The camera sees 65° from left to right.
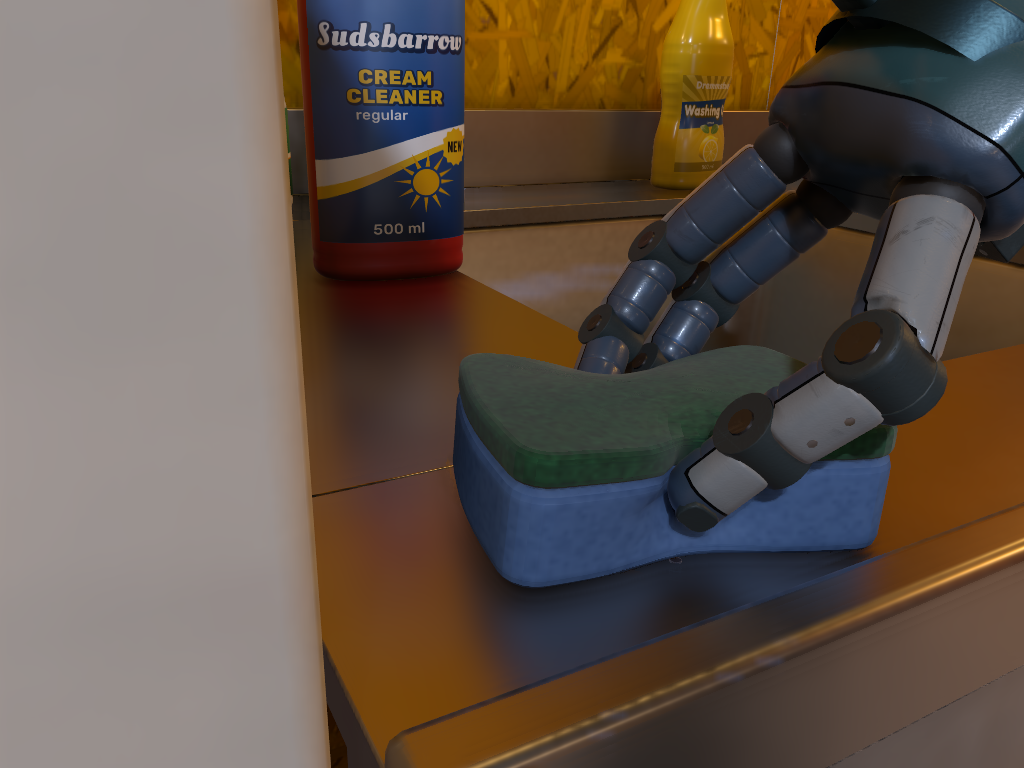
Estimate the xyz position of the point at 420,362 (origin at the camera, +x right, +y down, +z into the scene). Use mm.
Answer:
(-34, -8, 304)

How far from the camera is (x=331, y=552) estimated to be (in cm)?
18.4

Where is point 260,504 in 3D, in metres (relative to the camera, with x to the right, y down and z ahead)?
(-0.027, 0.013, 0.086)

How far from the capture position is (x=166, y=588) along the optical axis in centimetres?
8.5

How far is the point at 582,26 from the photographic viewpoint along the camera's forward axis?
30.83 inches

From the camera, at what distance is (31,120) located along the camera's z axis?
2.58 inches

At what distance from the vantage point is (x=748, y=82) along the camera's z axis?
90.2 centimetres

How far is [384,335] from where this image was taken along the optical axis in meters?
0.333

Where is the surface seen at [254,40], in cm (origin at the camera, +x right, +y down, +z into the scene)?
(-2.3, -3.1, 7.2)

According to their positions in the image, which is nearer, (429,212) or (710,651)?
(710,651)

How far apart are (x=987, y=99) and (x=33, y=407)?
6.78 inches

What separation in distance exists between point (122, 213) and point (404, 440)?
17.2 cm

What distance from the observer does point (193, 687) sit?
90 mm

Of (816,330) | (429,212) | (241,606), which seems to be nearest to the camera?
(241,606)

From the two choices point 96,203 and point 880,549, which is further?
point 880,549

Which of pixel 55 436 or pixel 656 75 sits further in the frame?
pixel 656 75

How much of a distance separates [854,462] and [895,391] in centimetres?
3.2

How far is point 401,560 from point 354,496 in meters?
0.033

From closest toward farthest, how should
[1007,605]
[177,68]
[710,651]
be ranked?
[177,68], [710,651], [1007,605]

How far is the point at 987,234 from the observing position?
17.3 cm

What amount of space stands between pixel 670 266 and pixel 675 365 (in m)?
0.031

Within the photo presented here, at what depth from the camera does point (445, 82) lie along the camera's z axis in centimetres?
39.3

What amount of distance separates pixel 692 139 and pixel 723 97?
0.183 feet
